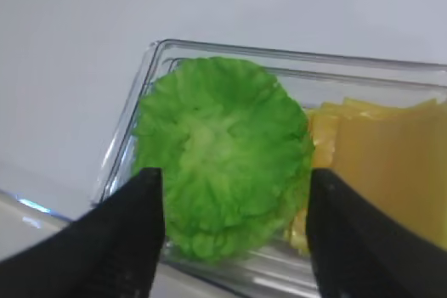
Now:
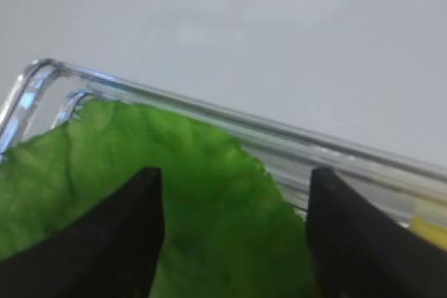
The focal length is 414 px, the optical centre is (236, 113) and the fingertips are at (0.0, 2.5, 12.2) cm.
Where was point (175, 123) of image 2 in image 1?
[233, 63]
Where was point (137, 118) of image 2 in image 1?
[211, 63]
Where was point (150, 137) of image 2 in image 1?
[219, 72]
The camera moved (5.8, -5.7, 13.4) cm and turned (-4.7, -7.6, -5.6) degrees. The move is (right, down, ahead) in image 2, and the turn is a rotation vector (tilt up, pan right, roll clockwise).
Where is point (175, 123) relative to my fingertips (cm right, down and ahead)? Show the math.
Same point in image 1: (233, 63)
Lens distortion: small
Corrected for the turn = (233, 63) rotated by (4.7, 7.6, 5.6) degrees = (295, 30)
Shift in x = 295 - 175 = 120 px
Pixels from centre = 295 - 236 = 59 px
Depth = (focal length * move right - pixels from centre * move ahead) / shift = (414 * 5.8 - 59 * 13.4) / 120 = (2401.2 - 790.6) / 120 = 1610.6 / 120 = 13.4 cm
Right of the camera = (x - centre x) * depth / focal length = (175 - 236) * 13.4 / 414 = -2.0 cm
Down from the camera = (y - centre y) * depth / focal length = (123 - 113) * 13.4 / 414 = 0.3 cm
From the fingertips = (right, down, depth) - fingertips = (-2.0, 0.3, 13.4) - (0.0, 2.5, 12.2) = (-2.0, -2.2, 1.2) cm
Between the fingers? no
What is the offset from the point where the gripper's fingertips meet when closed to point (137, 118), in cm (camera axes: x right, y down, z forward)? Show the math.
Same point in image 1: (211, 63)
Lens distortion: small
Corrected for the turn = (211, 63) rotated by (4.7, 7.6, 5.6) degrees = (273, 28)
Shift in x = 273 - 137 = 136 px
Pixels from centre = 273 - 236 = 37 px
Depth = (focal length * move right - pixels from centre * move ahead) / shift = (414 * 5.8 - 37 * 13.4) / 136 = (2401.2 - 495.8) / 136 = 1905.4 / 136 = 14.0 cm
Right of the camera = (x - centre x) * depth / focal length = (137 - 236) * 14.0 / 414 = -3.3 cm
Down from the camera = (y - centre y) * depth / focal length = (118 - 113) * 14.0 / 414 = 0.2 cm
From the fingertips = (right, down, depth) - fingertips = (-3.3, 0.2, 14.0) - (0.0, 2.5, 12.2) = (-3.3, -2.3, 1.8) cm
Between the fingers? no
